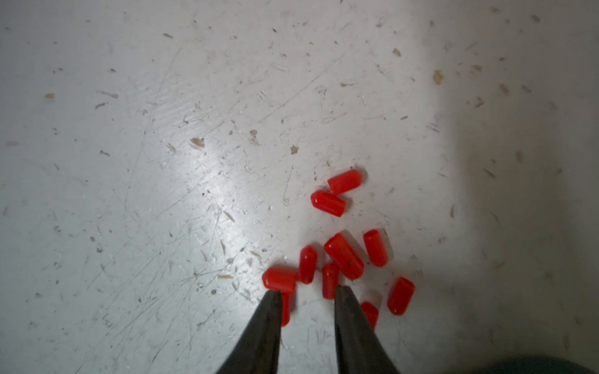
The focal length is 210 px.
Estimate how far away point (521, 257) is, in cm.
11.4
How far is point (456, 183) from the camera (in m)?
0.111
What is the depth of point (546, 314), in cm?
11.6
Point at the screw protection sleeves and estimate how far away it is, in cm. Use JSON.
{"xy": [344, 255], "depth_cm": 11.1}
